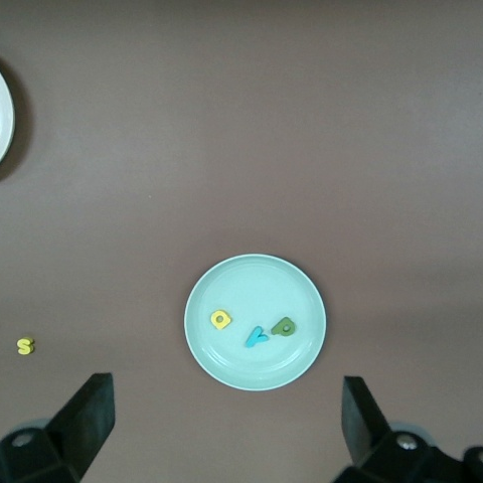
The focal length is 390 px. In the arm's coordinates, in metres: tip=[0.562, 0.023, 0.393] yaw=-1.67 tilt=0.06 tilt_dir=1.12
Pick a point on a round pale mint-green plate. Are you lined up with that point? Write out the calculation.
Round pale mint-green plate: pixel (260, 289)
Spot straight below the gripper: (261, 260)
Gap right in the image ≈ -0.003 m
Gap up in the image ≈ -0.043 m
Image right, in the arm's axes = (cos(yaw), sin(yaw)) = (cos(-1.67), sin(-1.67)) = (-0.099, -0.995)
Image up, in the arm's axes = (-sin(yaw), cos(yaw)) = (0.995, -0.099)
Move = gap right × image right + gap up × image up = -0.003 × (-0.099, -0.995) + (-0.043) × (0.995, -0.099) = (-0.042, 0.007) m
New position = tip + move = (0.562, 0.023) + (-0.042, 0.007) = (0.520, 0.030) m
Distance to move = √((-0.042)² + 0.007²) = 0.043 m
Lined up (within 0.02 m)? 0.043 ≥ 0.02, so no
